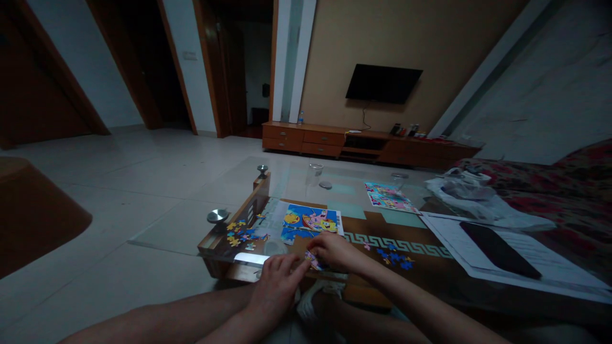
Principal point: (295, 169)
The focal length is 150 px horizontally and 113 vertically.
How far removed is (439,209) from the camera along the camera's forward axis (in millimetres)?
607

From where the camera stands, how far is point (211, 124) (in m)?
2.28

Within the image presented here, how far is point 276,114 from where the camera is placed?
1861 mm

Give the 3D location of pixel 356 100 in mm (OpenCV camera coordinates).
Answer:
(716, -1083, 1765)

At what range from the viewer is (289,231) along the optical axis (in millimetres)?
382

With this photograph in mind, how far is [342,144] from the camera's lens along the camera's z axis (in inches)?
66.97

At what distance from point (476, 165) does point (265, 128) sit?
1748 millimetres

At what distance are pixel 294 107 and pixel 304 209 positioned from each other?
70.70 inches

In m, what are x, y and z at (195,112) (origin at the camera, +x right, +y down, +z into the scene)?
(-1.497, -1.135, 2.217)

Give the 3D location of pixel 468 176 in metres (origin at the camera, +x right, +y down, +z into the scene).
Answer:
(0.664, 0.035, 0.573)

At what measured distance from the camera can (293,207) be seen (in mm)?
464

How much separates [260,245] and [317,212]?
32.7 centimetres

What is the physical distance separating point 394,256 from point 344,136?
5.016ft

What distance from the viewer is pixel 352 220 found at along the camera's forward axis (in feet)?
2.37

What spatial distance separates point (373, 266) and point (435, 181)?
0.70 m

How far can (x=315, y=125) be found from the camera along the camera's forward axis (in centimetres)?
191.2

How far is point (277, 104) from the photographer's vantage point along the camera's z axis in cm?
181.7
